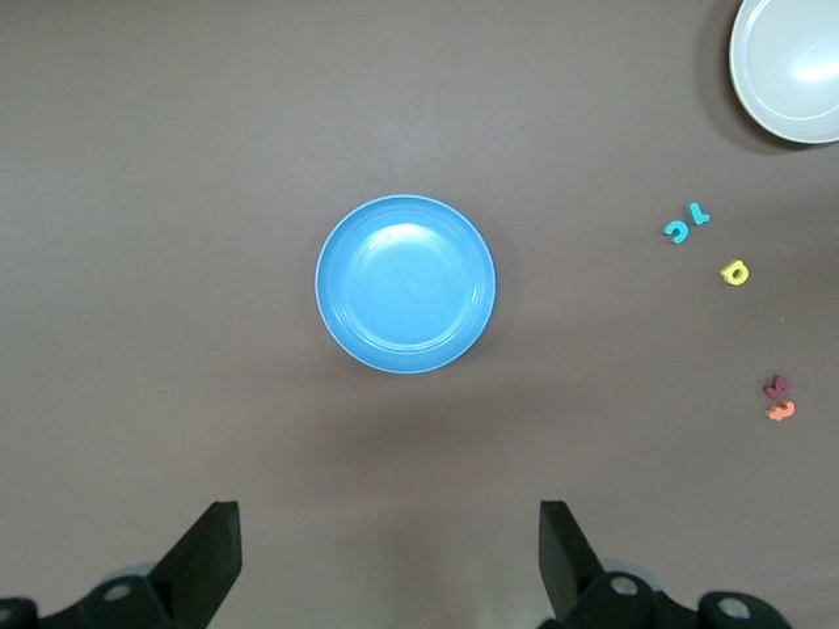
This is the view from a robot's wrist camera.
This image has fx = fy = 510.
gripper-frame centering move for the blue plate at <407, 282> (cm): left by 1, up by 7
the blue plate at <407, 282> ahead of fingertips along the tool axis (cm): 42
